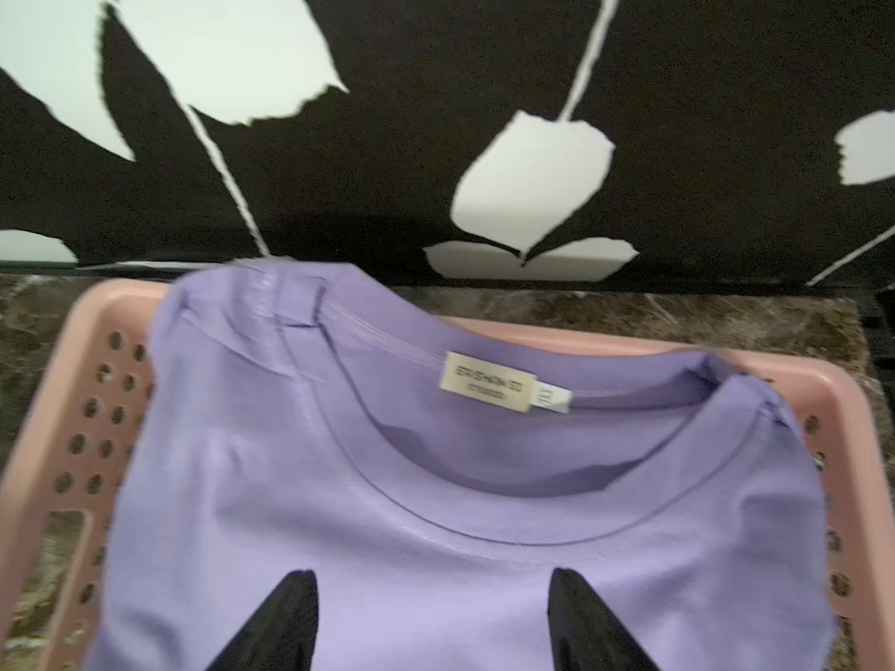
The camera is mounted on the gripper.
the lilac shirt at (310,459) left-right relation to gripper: Left.
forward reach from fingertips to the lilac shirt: 2.5 inches.
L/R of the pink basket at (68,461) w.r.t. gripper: Left.
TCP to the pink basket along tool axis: 2.5 inches.
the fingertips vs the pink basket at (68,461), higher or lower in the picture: Lower.
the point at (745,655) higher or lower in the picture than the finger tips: Lower.
